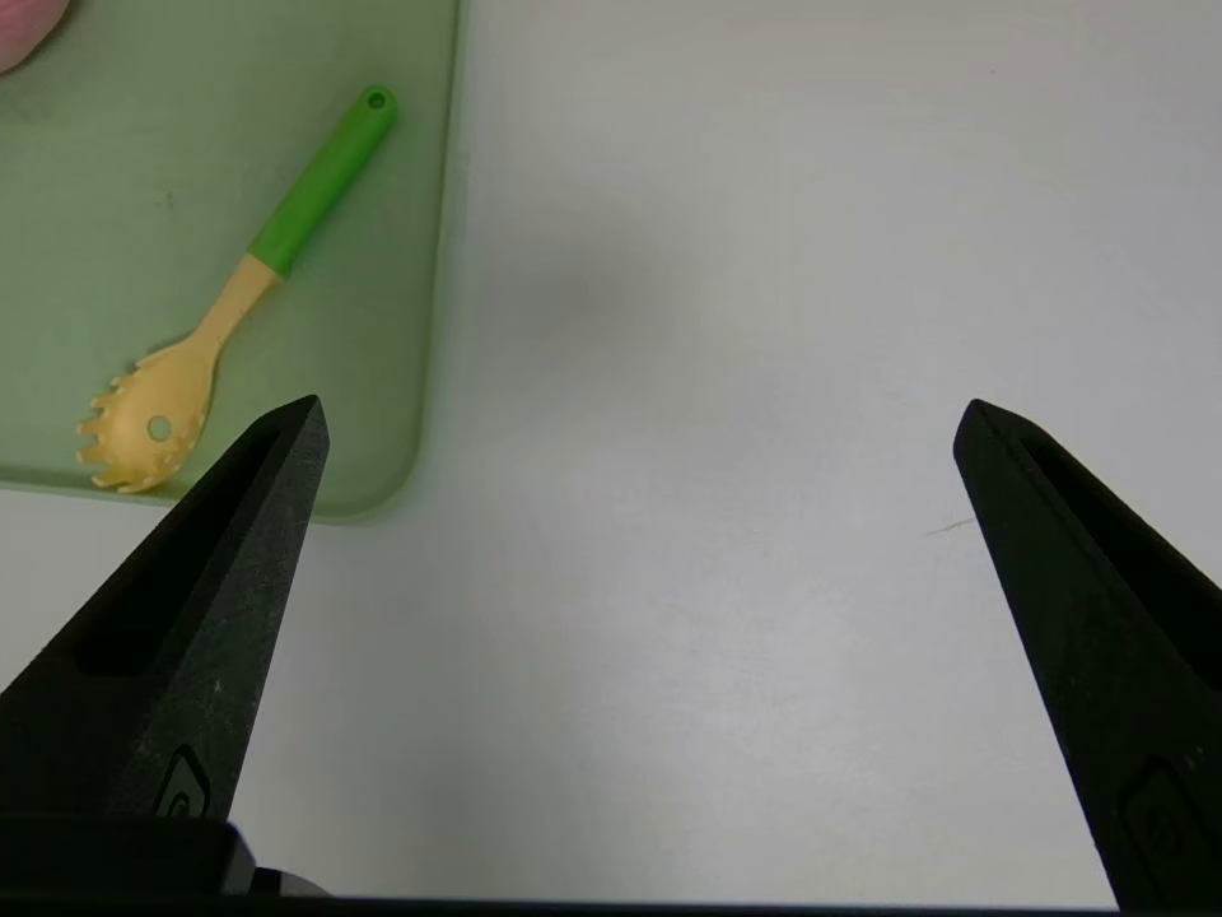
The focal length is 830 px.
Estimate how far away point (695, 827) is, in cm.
31.8
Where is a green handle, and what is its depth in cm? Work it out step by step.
Location: (325, 180)
Endpoints: (265, 263), (389, 90)
Size in the image = sqrt((389 - 265)^2 + (263 - 90)^2) = 213 px
True size ≈ 7.8 cm
Distance = focal length * true size / size in the image = 830 * 7.8 / 213 = 30.4 cm
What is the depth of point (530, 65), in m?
0.306
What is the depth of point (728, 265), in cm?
30.7
